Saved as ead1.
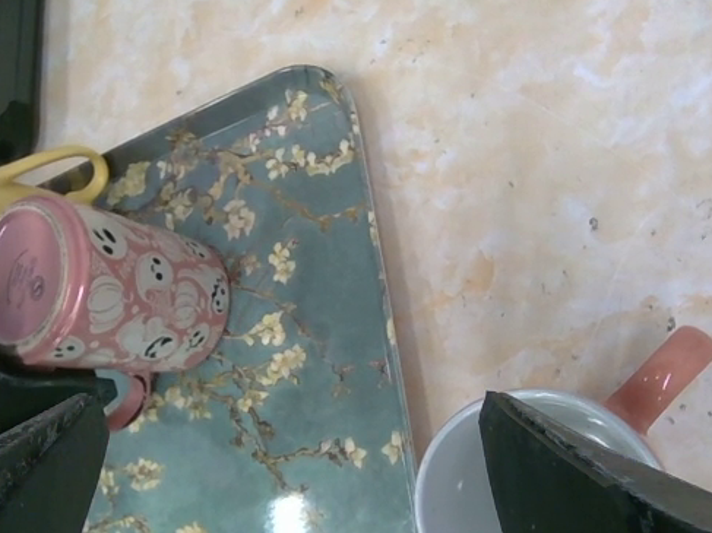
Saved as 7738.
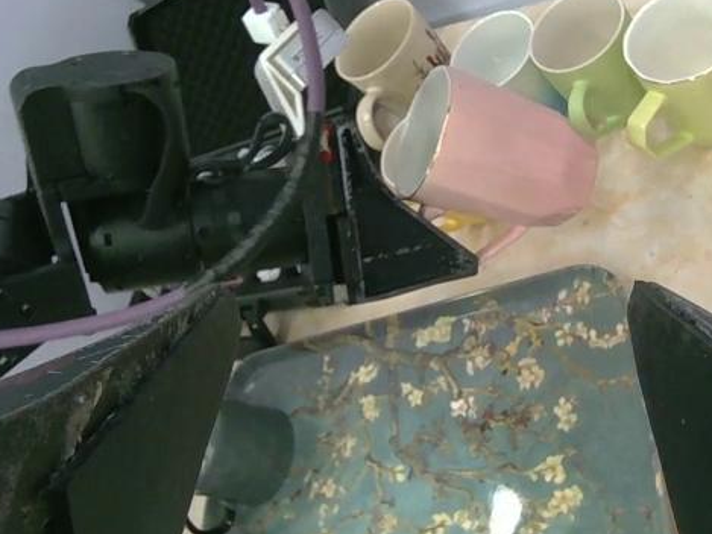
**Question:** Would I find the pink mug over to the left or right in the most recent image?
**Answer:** right

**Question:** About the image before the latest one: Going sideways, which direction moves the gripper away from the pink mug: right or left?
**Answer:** right

